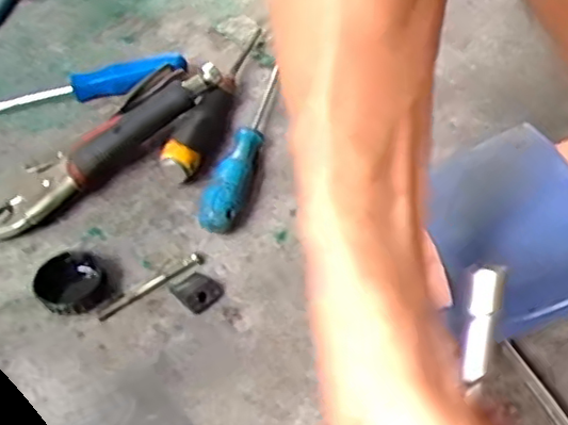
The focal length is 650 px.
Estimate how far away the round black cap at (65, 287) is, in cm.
43.8
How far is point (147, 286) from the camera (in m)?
0.44
